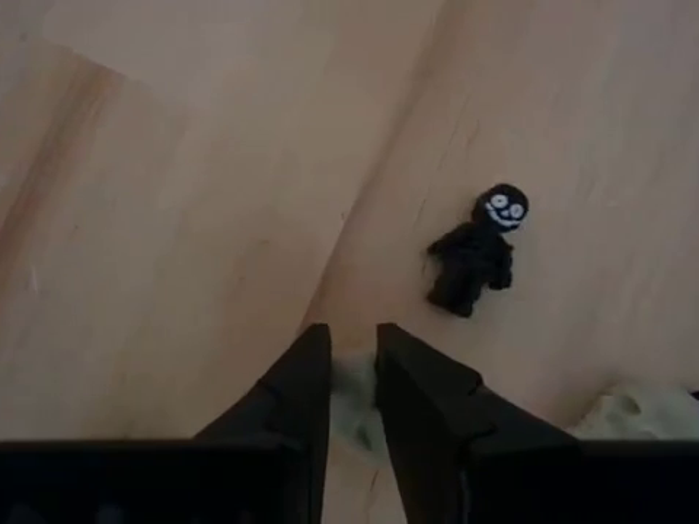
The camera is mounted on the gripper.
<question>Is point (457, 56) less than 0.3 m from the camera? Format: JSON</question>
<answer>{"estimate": true}</answer>
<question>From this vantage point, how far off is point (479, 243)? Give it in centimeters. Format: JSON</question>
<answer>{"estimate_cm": 12.1}</answer>
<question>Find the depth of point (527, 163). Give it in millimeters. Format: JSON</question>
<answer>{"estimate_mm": 134}</answer>
